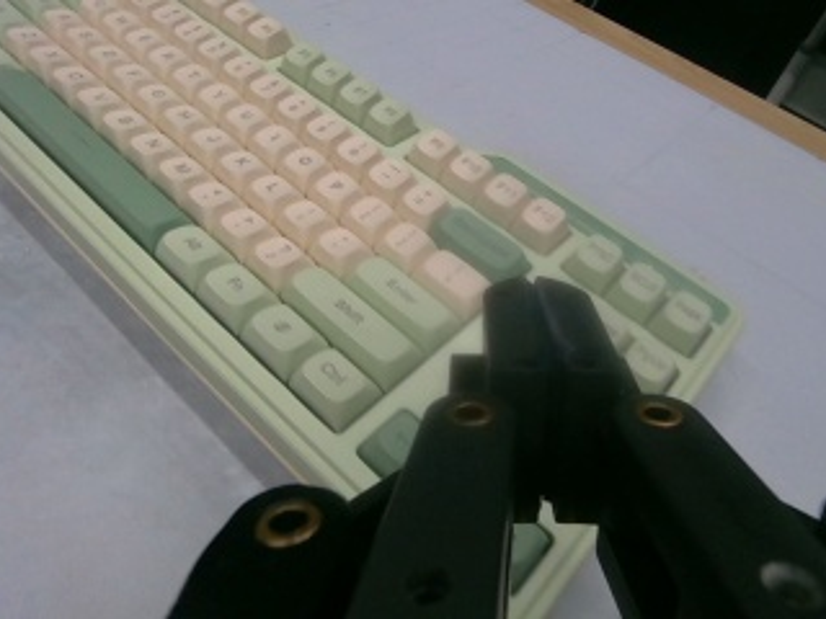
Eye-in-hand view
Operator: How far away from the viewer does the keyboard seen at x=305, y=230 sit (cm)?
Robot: About 20.0 cm
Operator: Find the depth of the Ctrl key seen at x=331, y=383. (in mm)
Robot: About 164 mm
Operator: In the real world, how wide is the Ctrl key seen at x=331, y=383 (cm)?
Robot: About 2.2 cm
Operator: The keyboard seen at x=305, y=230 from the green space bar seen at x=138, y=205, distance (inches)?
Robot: About 2.3 in
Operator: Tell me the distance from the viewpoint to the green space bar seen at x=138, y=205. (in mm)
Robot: About 194 mm
